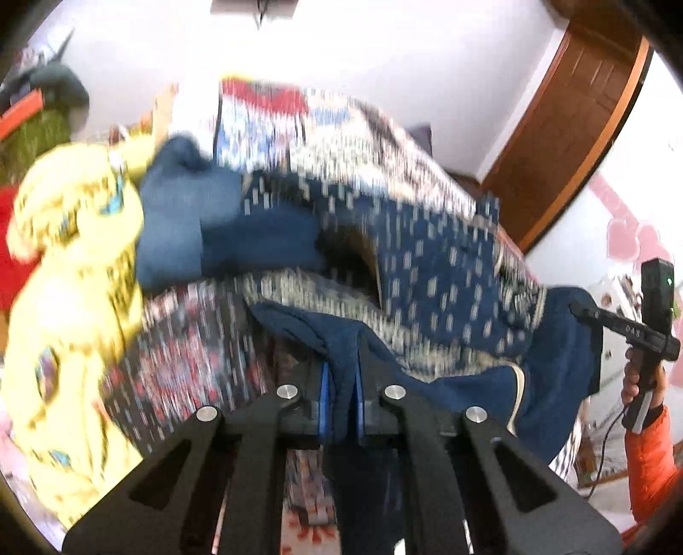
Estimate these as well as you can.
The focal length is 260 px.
**Does the camera see the spot at [340, 200] from a shorter distance than the navy garment at [431, 265]?**
no

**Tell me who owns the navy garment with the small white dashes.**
Can't tell from the photo.

**The spot at [165, 147] — depth in cm? Write numbers in words.**
thirty-four centimetres

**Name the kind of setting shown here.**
An indoor room, possibly a bedroom.

**Is the gap between the camera and the spot at [192, 97] smaller than 70 centimetres?**
yes

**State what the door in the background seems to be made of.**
The door seems to be made of brown wood.

**Please compute the straight-line distance between the spot at [192, 97] and the navy garment at [431, 265]. [cm] Write numbers in words.**
fifty-six centimetres

